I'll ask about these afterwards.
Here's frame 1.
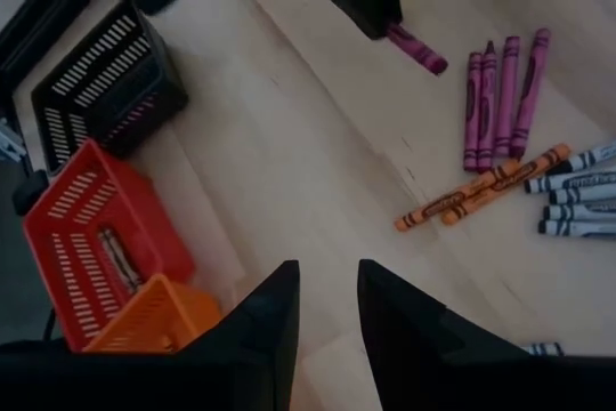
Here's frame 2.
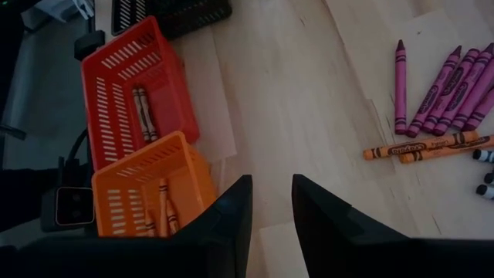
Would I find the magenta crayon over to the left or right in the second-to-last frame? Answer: right
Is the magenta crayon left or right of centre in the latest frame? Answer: right
